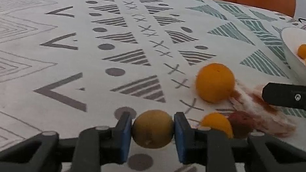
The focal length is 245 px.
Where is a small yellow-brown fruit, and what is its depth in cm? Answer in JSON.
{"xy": [153, 129], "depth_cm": 13.0}
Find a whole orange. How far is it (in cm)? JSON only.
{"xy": [215, 82], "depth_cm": 21.8}
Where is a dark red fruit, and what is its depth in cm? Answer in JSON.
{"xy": [243, 124], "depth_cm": 19.0}
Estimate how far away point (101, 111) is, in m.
0.190
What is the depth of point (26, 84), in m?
0.191
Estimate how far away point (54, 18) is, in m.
0.305
